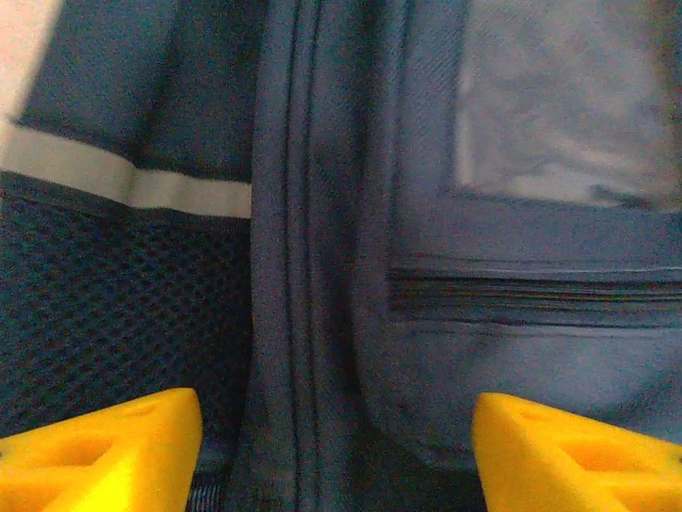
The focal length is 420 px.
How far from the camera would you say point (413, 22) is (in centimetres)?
10.9

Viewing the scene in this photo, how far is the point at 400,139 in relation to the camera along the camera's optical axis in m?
0.107

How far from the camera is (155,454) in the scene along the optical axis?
0.072m

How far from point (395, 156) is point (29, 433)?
0.311 feet

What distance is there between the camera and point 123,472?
0.062 metres

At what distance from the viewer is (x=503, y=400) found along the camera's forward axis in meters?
0.084

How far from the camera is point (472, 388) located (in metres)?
0.113

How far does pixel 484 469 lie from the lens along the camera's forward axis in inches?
3.50

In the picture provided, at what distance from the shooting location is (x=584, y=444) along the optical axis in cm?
7.1

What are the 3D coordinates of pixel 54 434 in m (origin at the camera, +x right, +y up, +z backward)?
(-0.047, -0.030, -0.070)

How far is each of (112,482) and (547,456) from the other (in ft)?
0.214

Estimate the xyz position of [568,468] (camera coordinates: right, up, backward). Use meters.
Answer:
(0.034, -0.031, -0.061)

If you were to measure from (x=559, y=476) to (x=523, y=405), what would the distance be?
0.022 m

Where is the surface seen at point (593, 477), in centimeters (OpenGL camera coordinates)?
(3.7, -3.1, -5.9)

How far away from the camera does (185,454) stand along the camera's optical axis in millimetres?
86
